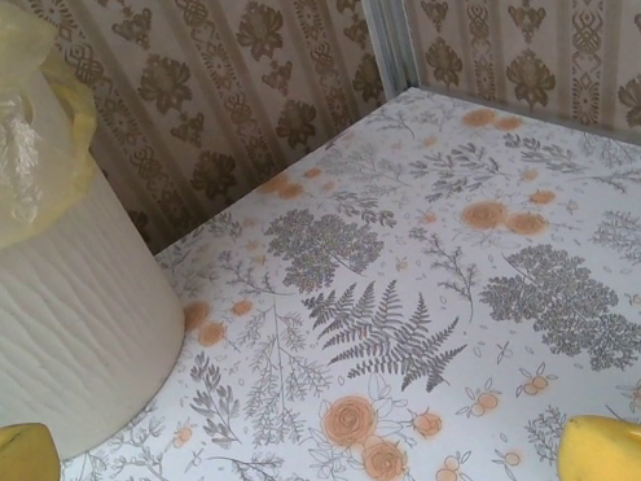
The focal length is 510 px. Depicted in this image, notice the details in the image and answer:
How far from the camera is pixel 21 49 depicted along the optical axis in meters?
0.306

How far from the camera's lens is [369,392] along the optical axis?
1.259 feet

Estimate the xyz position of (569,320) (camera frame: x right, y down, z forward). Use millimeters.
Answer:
(183, 59, 377)

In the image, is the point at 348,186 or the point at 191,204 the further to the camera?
the point at 191,204

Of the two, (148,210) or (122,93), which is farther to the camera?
(148,210)

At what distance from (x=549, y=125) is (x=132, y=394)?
506 mm

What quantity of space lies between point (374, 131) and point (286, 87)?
0.454 feet

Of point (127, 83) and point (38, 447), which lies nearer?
point (38, 447)

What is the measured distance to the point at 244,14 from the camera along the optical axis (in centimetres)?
63.1

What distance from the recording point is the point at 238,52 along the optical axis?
0.646 metres

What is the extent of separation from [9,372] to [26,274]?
0.258ft

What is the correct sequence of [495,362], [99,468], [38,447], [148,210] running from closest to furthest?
[38,447] < [495,362] < [99,468] < [148,210]

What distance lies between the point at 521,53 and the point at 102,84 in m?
0.486

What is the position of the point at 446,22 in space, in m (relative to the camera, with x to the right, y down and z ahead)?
(0.162, -0.282, 0.664)

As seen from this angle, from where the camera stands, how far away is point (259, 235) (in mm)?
583

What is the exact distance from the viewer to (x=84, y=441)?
0.414 meters

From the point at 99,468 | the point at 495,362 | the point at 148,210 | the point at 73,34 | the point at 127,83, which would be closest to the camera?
the point at 495,362

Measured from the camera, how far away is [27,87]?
0.305 m

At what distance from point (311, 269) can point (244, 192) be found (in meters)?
0.263

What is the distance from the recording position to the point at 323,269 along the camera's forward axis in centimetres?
50.6

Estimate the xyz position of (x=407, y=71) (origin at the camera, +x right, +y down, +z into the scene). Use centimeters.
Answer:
(12.9, -25.2, 76.6)

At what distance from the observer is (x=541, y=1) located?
1.764 ft

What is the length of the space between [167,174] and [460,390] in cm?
46.6
